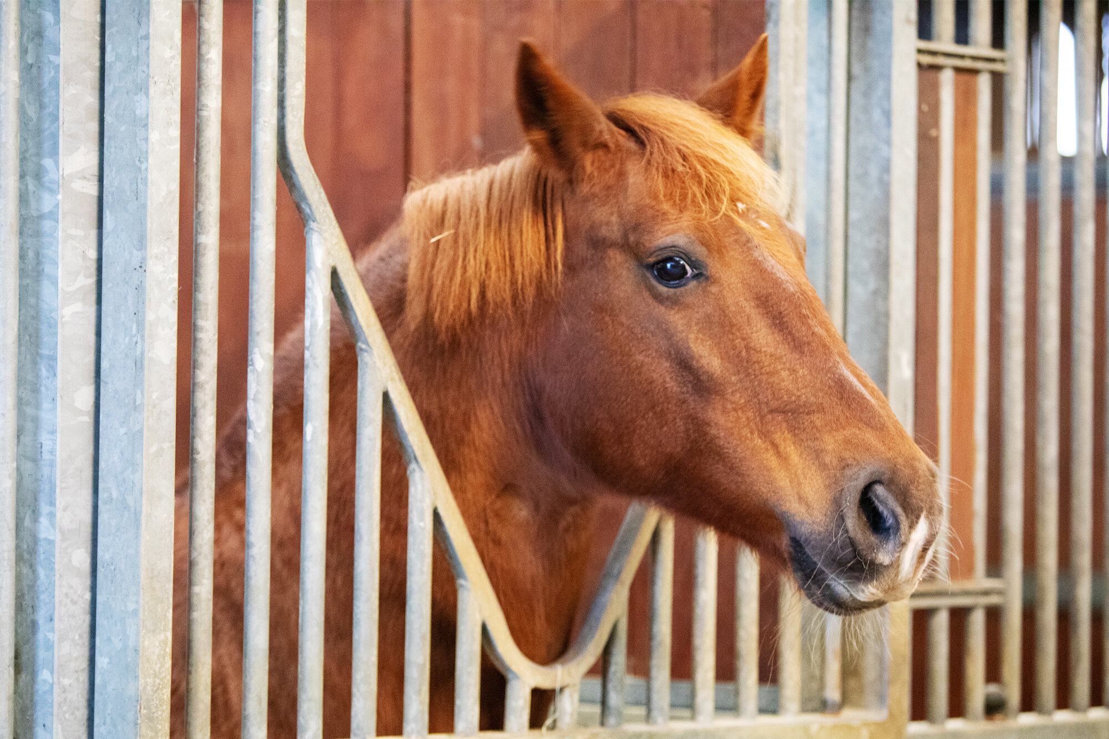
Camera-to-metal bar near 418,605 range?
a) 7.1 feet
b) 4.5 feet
b) 4.5 feet
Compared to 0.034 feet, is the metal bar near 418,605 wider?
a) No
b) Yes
b) Yes
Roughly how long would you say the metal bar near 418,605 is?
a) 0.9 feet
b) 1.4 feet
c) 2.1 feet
a) 0.9 feet
